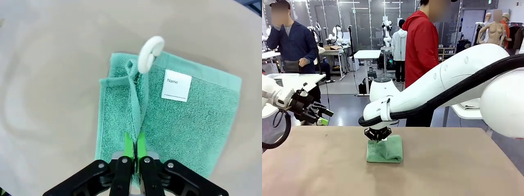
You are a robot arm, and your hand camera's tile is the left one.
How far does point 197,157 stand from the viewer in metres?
0.173

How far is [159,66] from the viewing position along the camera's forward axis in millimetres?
165

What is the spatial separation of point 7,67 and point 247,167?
1.611 ft

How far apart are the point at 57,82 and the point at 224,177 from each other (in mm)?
326

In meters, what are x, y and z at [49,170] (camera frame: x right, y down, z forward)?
(-0.164, 0.138, 0.241)

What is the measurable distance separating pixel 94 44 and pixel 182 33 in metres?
0.115

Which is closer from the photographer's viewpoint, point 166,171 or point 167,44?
point 166,171

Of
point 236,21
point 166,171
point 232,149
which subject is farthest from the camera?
point 232,149

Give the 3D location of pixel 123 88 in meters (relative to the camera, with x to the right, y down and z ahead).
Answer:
(-0.009, -0.015, 0.169)

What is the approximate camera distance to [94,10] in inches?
6.70

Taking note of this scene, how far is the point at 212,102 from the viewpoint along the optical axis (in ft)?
0.553

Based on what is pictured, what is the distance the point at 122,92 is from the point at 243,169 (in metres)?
0.271

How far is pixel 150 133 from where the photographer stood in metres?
0.168

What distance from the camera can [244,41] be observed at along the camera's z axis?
0.160 meters

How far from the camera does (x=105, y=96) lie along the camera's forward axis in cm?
17.1

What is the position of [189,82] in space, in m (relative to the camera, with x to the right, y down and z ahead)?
(0.068, -0.023, 0.165)

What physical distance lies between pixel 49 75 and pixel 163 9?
7.27 inches

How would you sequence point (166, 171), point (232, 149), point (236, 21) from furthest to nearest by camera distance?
1. point (232, 149)
2. point (236, 21)
3. point (166, 171)

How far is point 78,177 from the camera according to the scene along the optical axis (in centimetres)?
8.5

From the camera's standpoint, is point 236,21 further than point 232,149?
No

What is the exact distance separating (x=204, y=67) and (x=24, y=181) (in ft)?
1.480

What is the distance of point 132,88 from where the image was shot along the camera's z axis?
14.1 cm

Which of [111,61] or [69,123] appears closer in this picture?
[111,61]
